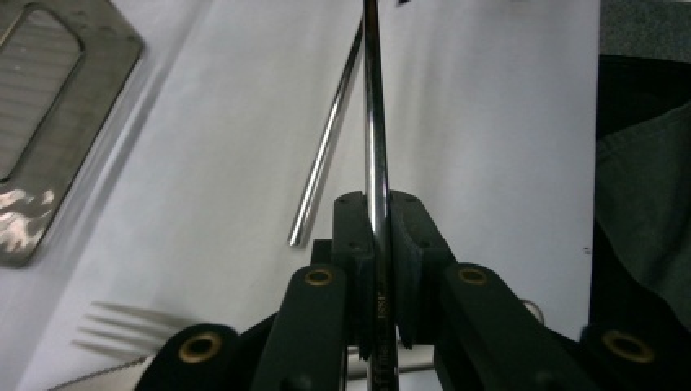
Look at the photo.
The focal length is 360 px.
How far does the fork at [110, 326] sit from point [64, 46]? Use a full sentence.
The real-world distance between point [64, 46] and the fork at [110, 326] is approximately 13.8 cm.
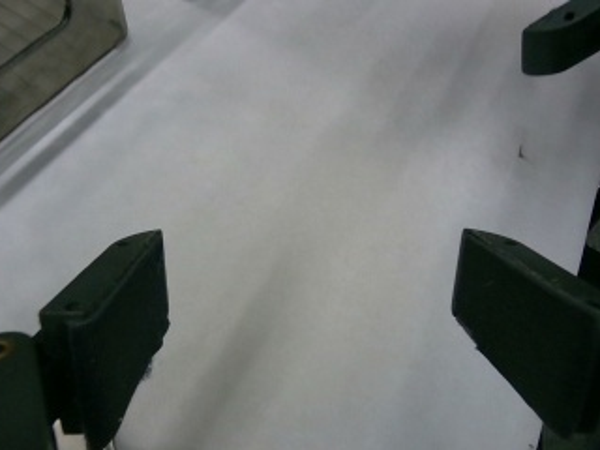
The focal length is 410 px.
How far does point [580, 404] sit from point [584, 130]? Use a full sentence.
The real-world distance between point [584, 130] and point [580, 404] is approximately 23.6 cm.
